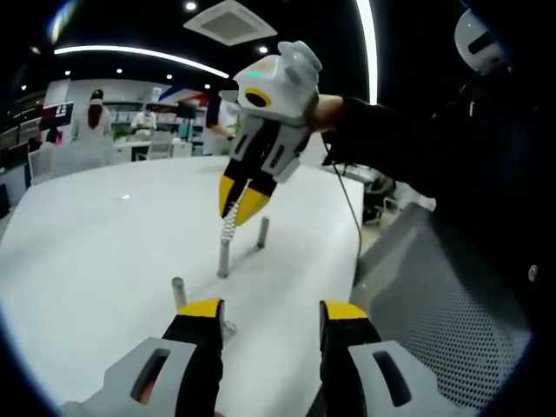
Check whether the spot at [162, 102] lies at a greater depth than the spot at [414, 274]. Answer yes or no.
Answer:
Yes
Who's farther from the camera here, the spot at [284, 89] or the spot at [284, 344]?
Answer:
spot at [284, 344]
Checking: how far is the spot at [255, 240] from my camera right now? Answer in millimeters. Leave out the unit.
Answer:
354
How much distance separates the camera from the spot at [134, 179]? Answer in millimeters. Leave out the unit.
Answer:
549
